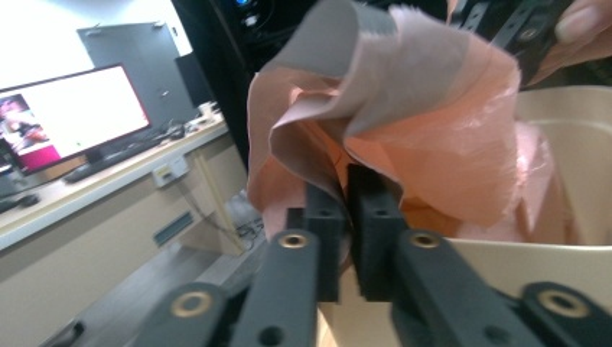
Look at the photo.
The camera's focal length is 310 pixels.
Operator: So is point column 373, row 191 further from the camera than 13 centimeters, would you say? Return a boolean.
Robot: False
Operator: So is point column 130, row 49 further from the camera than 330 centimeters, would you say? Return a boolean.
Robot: True
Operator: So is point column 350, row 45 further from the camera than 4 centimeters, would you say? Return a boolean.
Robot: True
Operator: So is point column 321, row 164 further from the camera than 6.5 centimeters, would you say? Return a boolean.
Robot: True
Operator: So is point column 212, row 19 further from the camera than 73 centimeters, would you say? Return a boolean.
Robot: True
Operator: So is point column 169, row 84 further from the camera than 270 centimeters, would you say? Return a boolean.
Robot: True
